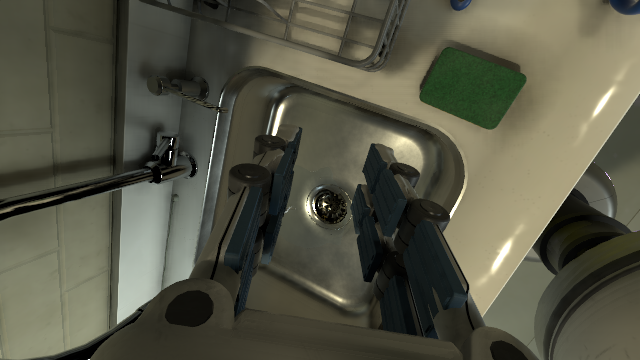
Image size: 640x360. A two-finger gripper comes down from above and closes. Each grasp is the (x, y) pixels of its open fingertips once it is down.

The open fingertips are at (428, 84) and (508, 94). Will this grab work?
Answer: No

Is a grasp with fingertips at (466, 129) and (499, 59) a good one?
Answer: Yes

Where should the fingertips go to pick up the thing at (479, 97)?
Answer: [[447, 123], [488, 53]]

